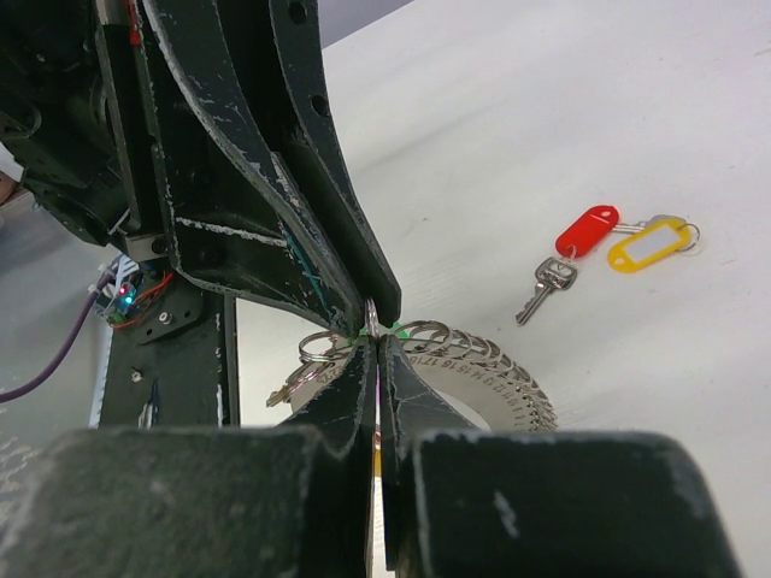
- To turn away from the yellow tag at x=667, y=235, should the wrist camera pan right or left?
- Left.
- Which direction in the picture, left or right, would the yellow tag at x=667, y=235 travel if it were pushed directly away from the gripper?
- Right.
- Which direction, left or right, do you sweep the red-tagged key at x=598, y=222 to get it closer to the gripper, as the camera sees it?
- Left.
